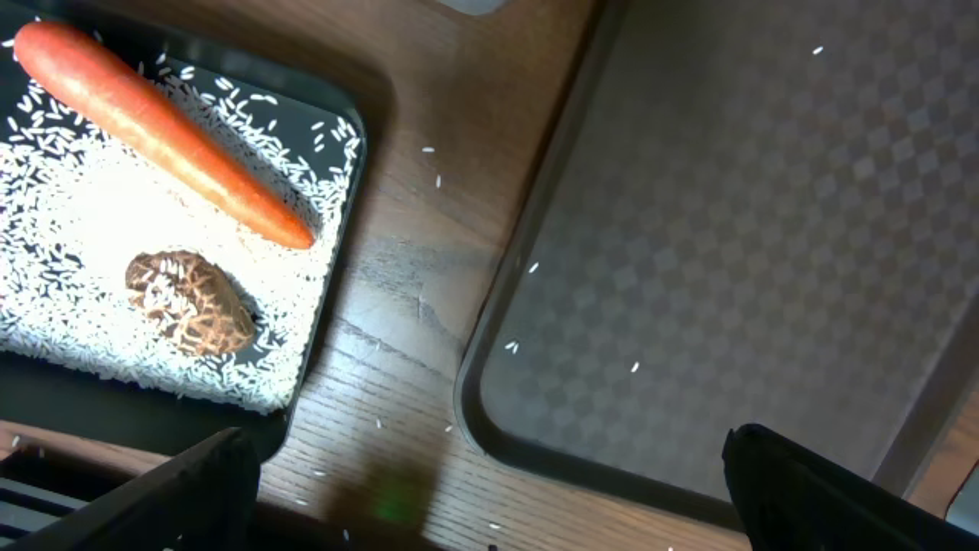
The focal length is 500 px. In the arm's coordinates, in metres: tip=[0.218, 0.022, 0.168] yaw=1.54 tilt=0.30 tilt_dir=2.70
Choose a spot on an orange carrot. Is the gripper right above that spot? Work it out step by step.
Orange carrot: at (83, 75)
Where the gripper would land: (451, 278)
Error right in the image ≈ -0.155 m
Error up in the image ≈ 0.094 m
Image right, in the arm's axes = (cos(yaw), sin(yaw)) = (cos(1.54), sin(1.54)) = (0.031, 1.000)
Image up, in the arm's axes = (-sin(yaw), cos(yaw)) = (-1.000, 0.031)
Move = error right * image right + error up * image up = -0.155 * (0.031, 1.000) + 0.094 * (-1.000, 0.031) = (-0.099, -0.152) m
New position = tip + move = (0.218, 0.022) + (-0.099, -0.152) = (0.119, -0.130) m
Length of the move = sqrt((-0.099)^2 + (-0.152)^2) = 0.181 m
Lined up (within 0.02 m)? 0.181 >= 0.02, so no
